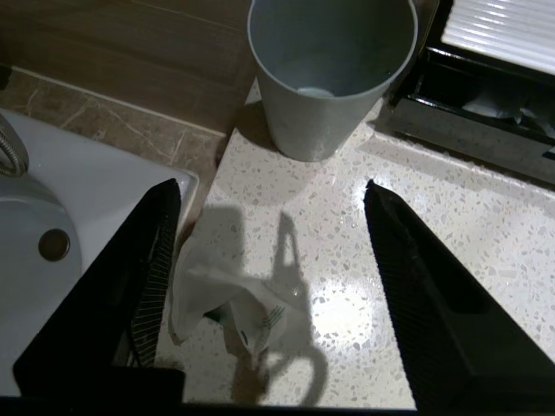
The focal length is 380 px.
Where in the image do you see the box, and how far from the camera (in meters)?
[485, 125], 0.223 meters

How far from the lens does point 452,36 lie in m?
0.22

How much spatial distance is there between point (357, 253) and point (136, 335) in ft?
0.66

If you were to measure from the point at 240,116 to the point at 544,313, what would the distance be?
24.5 centimetres

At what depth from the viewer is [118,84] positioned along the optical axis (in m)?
0.50

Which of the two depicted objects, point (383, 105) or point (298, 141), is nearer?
point (298, 141)

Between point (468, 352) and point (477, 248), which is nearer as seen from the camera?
point (468, 352)

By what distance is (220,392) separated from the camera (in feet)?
0.79

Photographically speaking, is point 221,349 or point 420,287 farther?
point 221,349

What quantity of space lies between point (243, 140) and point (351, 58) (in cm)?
9.3

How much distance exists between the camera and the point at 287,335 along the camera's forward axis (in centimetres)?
24.9

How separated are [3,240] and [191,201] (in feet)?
2.20

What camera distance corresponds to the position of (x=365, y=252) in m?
0.26

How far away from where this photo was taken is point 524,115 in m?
0.23

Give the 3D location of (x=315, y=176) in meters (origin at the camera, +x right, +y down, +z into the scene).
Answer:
(0.026, -0.023, 0.273)

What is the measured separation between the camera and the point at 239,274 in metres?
0.26

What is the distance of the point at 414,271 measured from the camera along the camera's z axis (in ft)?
0.30

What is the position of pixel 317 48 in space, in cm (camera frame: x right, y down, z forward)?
(2.3, -9.7, 23.1)
